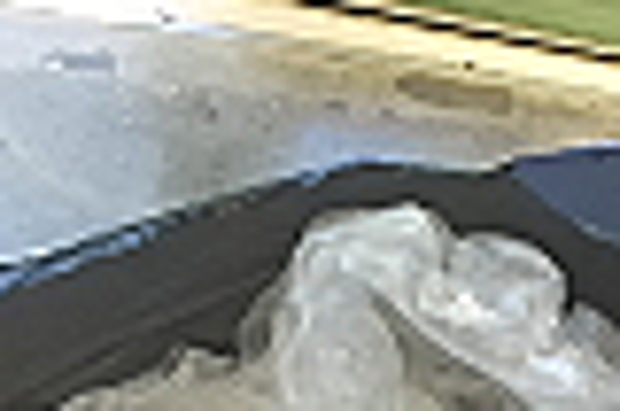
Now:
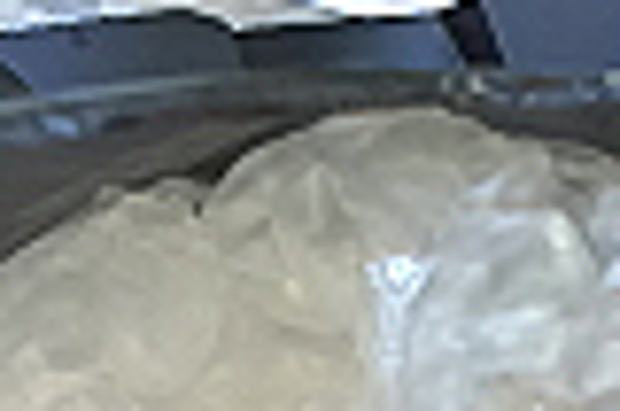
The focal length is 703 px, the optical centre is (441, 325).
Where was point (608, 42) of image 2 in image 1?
out of view
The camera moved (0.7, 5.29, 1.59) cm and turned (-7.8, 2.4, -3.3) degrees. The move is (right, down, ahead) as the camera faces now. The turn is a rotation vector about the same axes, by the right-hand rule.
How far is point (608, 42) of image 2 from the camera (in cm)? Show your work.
Match in image 1: out of view, so can't triangulate
Depth ≈ 58.3 cm
